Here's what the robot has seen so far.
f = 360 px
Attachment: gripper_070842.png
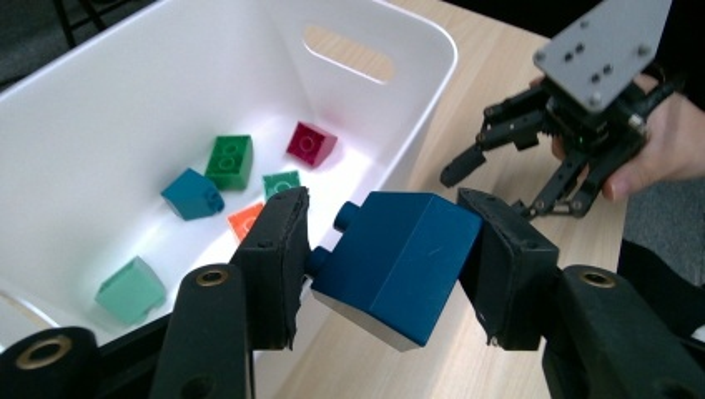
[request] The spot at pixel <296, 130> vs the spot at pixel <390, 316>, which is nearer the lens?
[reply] The spot at pixel <390, 316>.
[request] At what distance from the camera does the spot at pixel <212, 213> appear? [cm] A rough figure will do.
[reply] 30cm.
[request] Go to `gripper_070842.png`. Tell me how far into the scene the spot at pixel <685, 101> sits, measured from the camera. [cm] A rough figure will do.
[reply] 24cm.
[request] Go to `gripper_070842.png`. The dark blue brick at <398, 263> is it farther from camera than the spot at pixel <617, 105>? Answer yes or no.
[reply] No.
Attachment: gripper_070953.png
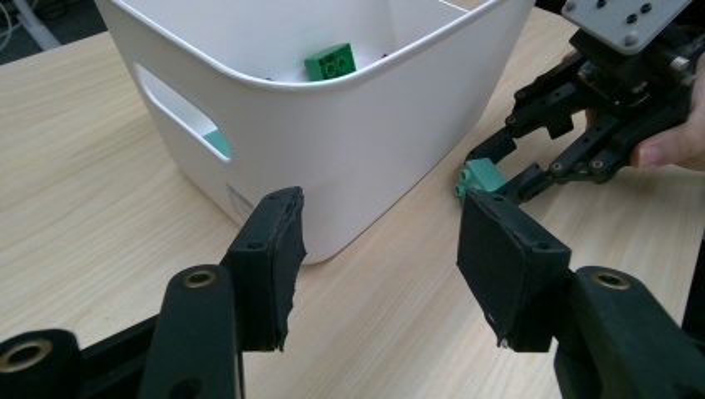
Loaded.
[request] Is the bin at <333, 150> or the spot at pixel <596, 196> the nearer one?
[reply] The bin at <333, 150>.
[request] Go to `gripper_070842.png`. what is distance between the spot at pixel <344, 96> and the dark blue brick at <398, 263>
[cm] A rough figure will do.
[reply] 26cm.
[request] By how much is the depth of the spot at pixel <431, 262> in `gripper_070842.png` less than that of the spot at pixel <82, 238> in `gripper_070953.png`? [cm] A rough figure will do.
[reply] 18cm.
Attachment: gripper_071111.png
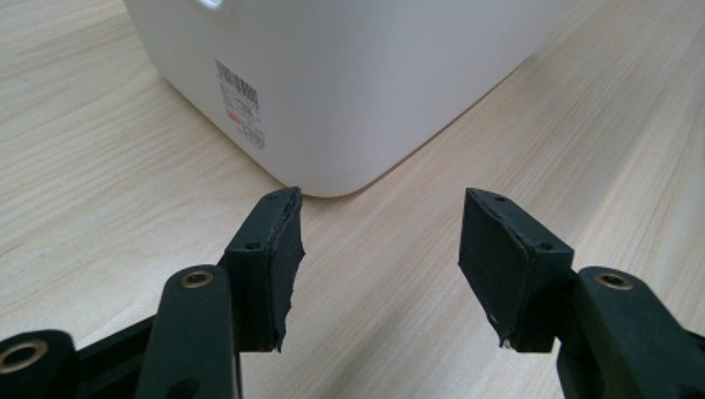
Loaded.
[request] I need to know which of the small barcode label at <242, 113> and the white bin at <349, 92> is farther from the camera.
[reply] The small barcode label.
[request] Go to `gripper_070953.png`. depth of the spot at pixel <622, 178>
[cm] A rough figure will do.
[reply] 32cm.
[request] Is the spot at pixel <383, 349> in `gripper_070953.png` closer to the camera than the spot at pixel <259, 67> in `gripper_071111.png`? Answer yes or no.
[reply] No.
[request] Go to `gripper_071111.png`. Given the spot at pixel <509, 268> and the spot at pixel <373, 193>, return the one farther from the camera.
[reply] The spot at pixel <373, 193>.
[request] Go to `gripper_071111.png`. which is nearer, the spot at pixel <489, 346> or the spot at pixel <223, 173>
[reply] The spot at pixel <489, 346>.
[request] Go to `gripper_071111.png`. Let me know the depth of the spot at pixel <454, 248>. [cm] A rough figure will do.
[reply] 17cm.
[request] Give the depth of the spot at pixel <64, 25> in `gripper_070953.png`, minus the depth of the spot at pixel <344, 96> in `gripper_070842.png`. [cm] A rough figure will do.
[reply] 133cm.
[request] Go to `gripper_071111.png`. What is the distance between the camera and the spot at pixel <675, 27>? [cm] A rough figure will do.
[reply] 33cm.
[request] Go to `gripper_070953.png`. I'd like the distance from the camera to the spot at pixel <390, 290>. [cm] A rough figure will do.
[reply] 24cm.
